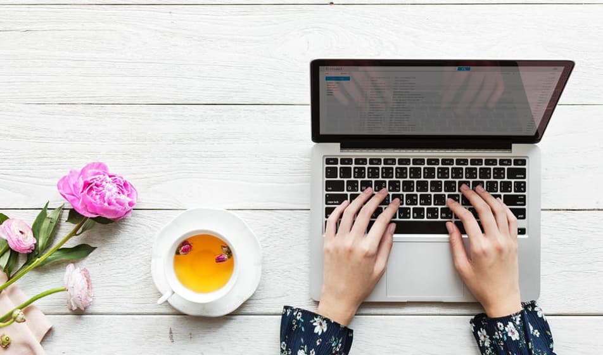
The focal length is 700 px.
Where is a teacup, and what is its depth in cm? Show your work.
Pixel: (183, 288)
Edges: (157, 300), (235, 246)
Size in the image = √((235 − 157)² + (300 − 246)²) = 95 px
Actual size ≈ 12.5 cm
Depth = focal length × actual size ÷ size in the image = 700 × 12.5 ÷ 95 = 92.1 cm
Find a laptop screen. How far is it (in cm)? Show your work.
Pixel: (437, 99)
Edges: (312, 103), (559, 93)
Size in the image = √((559 − 312)² + (103 − 93)²) = 247 px
Actual size ≈ 30.4 cm
Depth = focal length × actual size ÷ size in the image = 700 × 30.4 ÷ 247 = 86.2 cm
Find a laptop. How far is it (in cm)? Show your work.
Pixel: (430, 158)
Edges: (312, 215), (572, 66)
Size in the image = √((572 − 312)² + (215 − 66)²) = 300 px
Actual size ≈ 39.9 cm
Depth = focal length × actual size ÷ size in the image = 700 × 39.9 ÷ 300 = 93.1 cm
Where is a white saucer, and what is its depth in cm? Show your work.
Pixel: (243, 259)
Edges: (167, 224), (252, 293)
Size in the image = √((252 − 167)² + (293 − 224)²) = 109 px
Actual size ≈ 14.9 cm
Depth = focal length × actual size ÷ size in the image = 700 × 14.9 ÷ 109 = 95.7 cm
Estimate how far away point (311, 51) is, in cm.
98.0
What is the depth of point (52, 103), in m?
0.987
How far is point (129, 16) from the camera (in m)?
0.987
